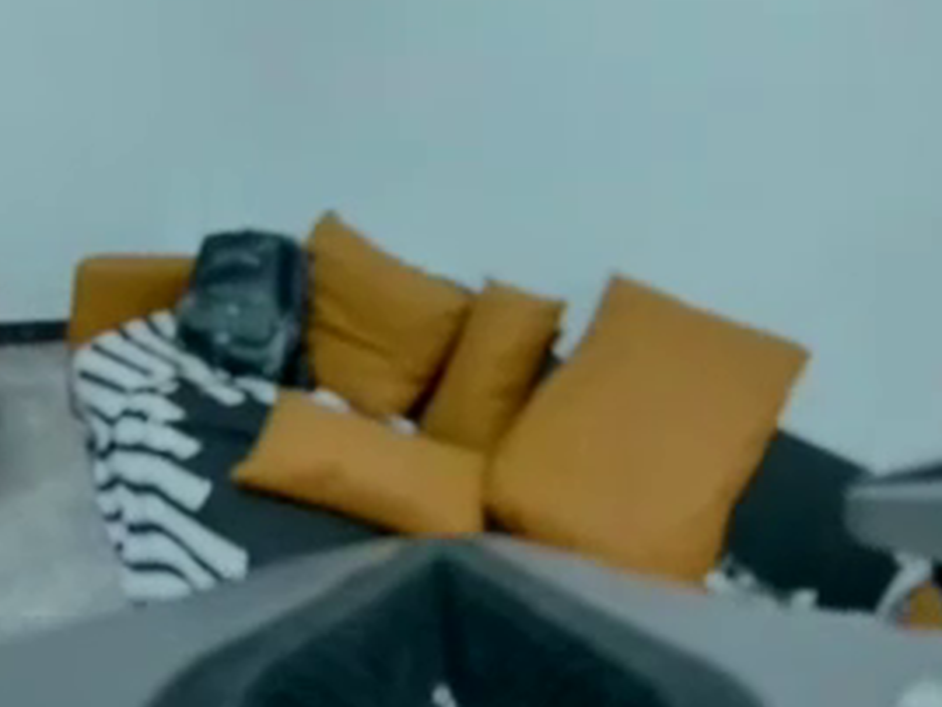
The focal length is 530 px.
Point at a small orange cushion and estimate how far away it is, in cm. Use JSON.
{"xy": [358, 474], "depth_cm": 70.9}
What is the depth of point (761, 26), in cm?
83.6
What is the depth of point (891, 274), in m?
0.730
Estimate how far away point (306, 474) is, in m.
0.699
